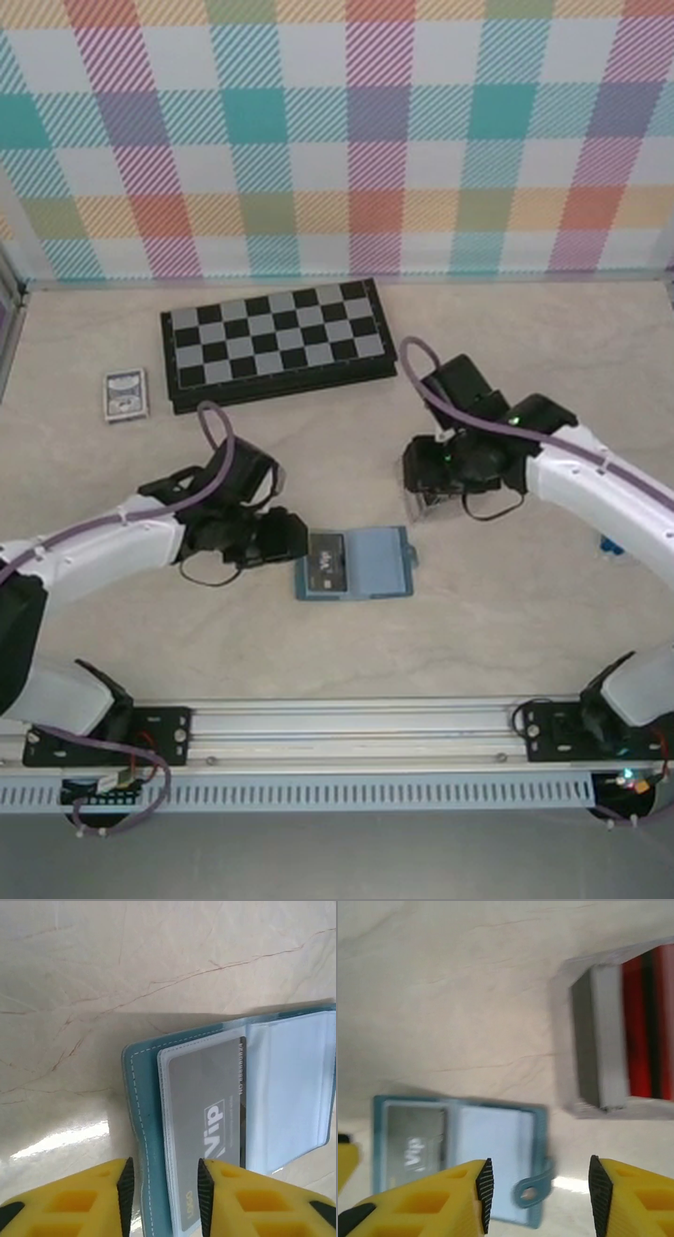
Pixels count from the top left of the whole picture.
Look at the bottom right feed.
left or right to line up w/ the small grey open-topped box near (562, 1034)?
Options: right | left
right
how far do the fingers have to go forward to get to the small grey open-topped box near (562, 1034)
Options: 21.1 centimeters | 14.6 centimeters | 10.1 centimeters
14.6 centimeters
